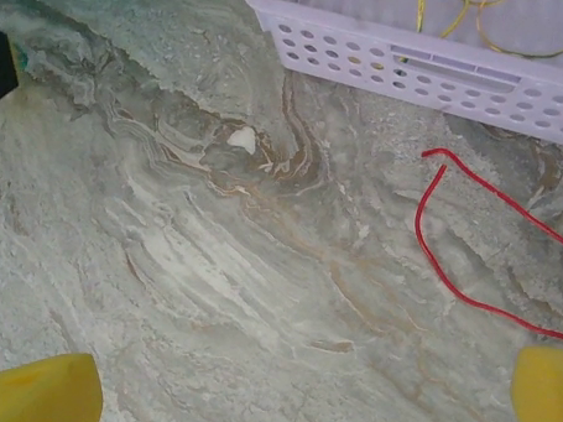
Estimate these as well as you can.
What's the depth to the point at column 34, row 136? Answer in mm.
363 mm.
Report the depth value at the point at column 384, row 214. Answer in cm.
30.2 cm.
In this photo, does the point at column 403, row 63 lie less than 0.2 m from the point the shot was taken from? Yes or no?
No.
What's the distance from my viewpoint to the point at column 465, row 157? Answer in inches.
12.0 in.
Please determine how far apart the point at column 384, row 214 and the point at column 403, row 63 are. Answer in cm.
9.2 cm.
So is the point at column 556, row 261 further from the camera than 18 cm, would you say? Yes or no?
Yes.
